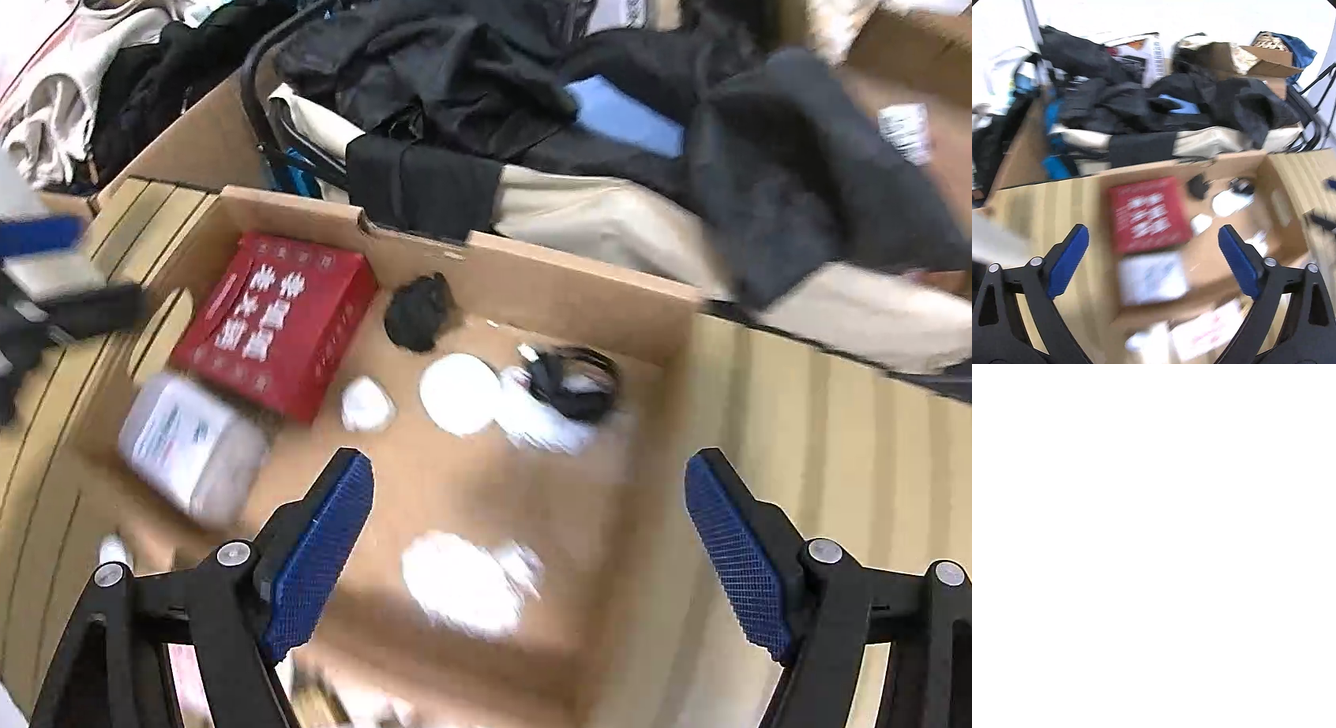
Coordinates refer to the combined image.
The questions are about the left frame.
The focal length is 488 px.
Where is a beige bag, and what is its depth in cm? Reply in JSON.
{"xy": [601, 224], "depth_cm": 33.6}
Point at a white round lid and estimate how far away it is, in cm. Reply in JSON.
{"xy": [457, 391], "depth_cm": 25.4}
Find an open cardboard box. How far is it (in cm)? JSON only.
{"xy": [608, 278], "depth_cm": 23.2}
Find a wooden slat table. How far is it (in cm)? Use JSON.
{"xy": [891, 460], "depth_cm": 24.7}
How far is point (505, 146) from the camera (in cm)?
40.9
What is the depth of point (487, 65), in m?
0.372
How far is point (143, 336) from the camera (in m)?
0.293
